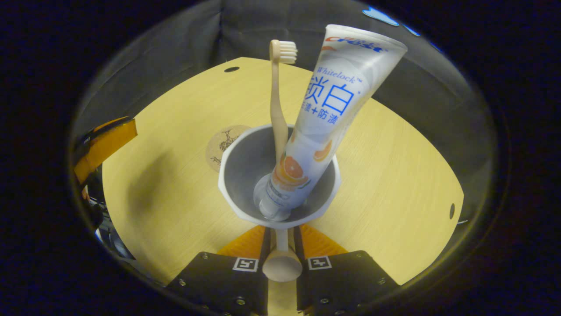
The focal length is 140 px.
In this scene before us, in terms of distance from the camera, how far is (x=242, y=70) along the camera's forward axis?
15.53 inches

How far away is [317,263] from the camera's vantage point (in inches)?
2.45

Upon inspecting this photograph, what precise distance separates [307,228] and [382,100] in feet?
1.46

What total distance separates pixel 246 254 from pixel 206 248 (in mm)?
131

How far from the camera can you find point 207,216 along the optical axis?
0.573 ft

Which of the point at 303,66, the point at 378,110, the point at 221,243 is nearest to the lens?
the point at 221,243

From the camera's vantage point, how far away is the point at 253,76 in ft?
1.18

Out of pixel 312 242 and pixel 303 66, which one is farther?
pixel 303 66

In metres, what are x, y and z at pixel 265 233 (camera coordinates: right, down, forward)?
(-0.015, 0.075, 0.115)

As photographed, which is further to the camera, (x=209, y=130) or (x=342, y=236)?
(x=209, y=130)

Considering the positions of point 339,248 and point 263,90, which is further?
point 263,90

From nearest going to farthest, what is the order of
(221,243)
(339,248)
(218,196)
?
(339,248) < (221,243) < (218,196)

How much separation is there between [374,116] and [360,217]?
0.859ft

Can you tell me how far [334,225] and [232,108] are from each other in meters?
0.32

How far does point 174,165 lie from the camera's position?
21.7cm

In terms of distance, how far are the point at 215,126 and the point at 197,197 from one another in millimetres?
161

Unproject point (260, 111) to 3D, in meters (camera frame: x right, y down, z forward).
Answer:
(-0.043, -0.118, 0.274)

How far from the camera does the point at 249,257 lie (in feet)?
0.25

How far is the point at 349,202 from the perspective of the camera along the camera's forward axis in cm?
17.9

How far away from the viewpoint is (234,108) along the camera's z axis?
0.929 feet

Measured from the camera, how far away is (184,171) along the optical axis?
0.694ft

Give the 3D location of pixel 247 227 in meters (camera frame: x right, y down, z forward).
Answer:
(-0.046, 0.102, 0.168)

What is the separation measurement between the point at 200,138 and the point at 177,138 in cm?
7.1
